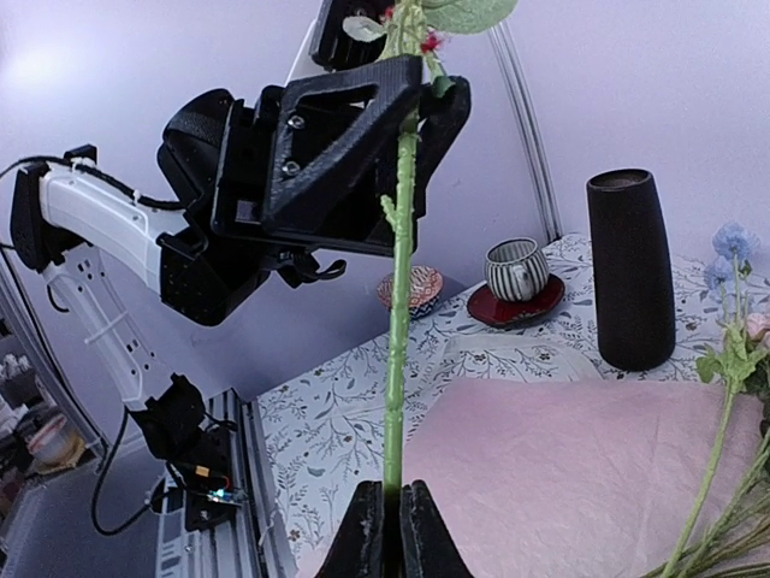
Input: Does dragging the mug leftward take it away from the middle of the image?
Output: no
Input: A crop window starts centred on the image; to move it farther from the mug, should it slide right or left?
Output: left
